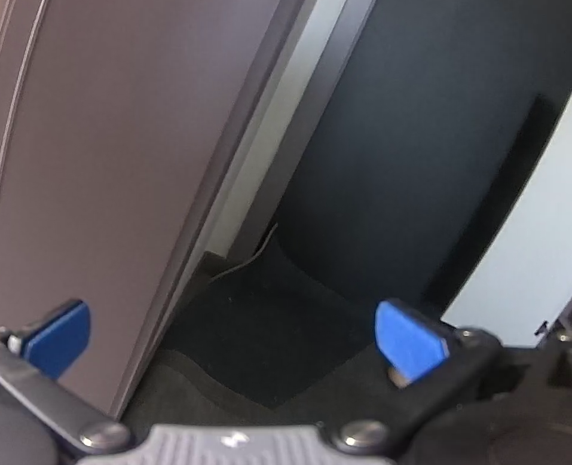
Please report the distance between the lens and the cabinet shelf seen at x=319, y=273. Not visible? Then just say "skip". skip
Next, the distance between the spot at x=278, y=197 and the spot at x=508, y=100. Best guess: 0.79 m.
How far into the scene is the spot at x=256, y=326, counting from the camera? Depth: 1.12 m.
